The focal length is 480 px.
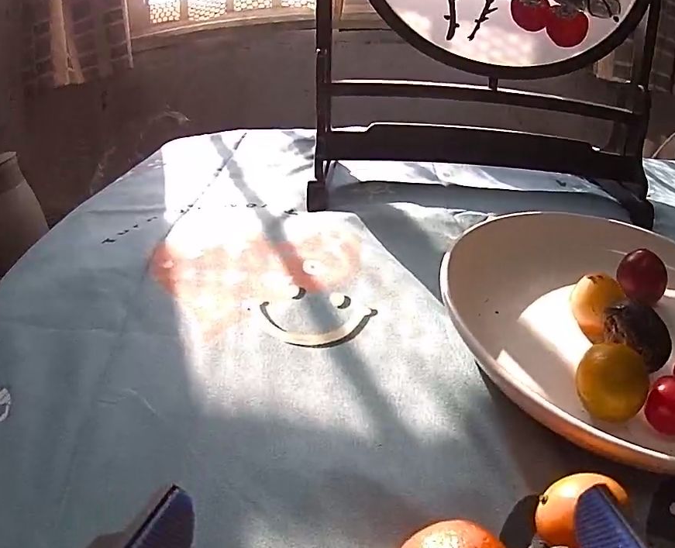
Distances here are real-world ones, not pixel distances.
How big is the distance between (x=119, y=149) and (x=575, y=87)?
1065mm

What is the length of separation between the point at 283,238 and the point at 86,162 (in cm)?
103.4

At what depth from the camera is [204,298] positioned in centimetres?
30.8

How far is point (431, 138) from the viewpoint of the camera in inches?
19.17

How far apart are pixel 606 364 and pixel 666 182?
20.20 inches

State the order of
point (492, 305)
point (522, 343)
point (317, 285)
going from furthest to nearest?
1. point (317, 285)
2. point (492, 305)
3. point (522, 343)

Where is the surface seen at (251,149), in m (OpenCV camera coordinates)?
(-0.114, -0.166, 0.609)

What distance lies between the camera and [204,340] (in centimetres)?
27.3

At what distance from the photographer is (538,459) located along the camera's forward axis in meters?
0.197

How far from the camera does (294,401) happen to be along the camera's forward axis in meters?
0.236

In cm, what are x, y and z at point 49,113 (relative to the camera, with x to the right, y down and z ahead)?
(-78.3, -46.6, 108.1)

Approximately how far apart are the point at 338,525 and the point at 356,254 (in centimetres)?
21.7

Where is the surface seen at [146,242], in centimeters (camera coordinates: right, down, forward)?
(-15.5, -3.0, 36.8)

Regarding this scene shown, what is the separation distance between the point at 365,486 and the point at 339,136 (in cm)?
37.9

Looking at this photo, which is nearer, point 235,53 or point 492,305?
point 492,305

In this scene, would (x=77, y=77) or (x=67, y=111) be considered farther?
(x=67, y=111)

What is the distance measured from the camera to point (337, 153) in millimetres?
494

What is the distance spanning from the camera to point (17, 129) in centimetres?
109.5

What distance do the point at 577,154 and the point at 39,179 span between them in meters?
1.319

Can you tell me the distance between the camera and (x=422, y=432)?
218 mm

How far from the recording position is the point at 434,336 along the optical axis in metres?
0.277

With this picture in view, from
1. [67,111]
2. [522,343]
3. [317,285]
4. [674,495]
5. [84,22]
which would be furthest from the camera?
[67,111]
